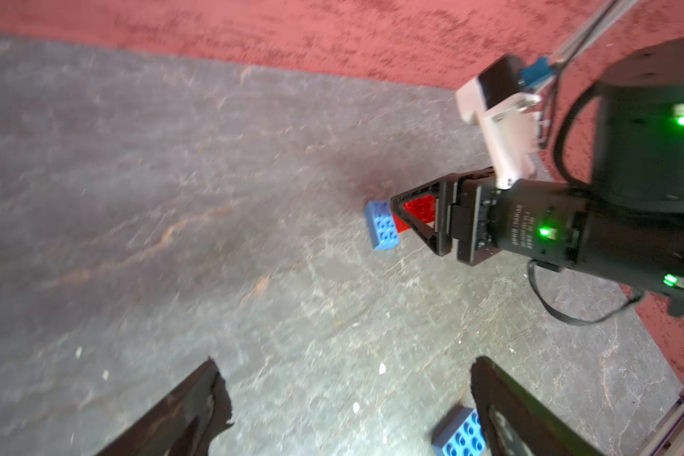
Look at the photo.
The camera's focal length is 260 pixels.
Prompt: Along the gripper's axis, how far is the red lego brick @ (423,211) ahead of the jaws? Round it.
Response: 19 centimeters

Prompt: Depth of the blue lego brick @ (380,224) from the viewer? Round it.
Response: 36 centimeters

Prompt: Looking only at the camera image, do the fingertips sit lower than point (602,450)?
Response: No

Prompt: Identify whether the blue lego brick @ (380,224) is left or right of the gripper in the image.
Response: Right

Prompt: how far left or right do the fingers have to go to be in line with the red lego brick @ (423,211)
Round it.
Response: Right: 8 centimeters

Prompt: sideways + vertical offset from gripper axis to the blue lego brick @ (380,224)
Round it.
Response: Right: 5 centimeters; down: 7 centimeters

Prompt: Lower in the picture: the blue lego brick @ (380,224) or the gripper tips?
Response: The gripper tips

